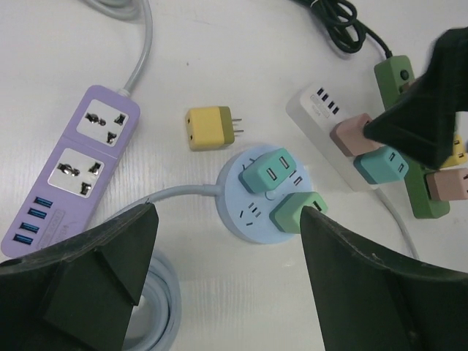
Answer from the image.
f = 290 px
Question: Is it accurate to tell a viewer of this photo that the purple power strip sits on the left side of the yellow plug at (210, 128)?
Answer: yes

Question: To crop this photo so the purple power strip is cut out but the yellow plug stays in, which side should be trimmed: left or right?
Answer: left

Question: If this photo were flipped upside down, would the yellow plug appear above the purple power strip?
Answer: no

